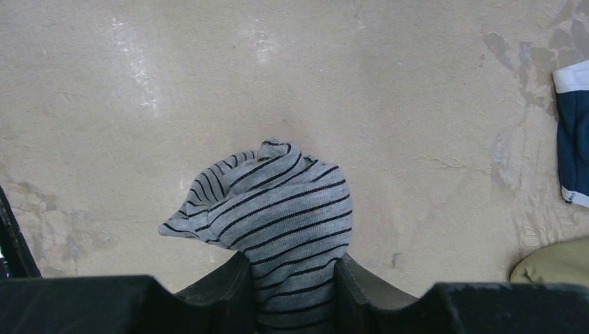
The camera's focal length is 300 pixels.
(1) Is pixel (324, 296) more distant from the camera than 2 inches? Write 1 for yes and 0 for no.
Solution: 1
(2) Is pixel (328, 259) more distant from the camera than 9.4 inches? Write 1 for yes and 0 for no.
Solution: 0
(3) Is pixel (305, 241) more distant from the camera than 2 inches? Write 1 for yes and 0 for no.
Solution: 1
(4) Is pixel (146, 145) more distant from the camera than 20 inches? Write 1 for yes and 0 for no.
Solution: 0
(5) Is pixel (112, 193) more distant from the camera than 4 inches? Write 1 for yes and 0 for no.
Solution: 1
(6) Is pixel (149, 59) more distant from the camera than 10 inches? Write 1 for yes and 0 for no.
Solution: 0
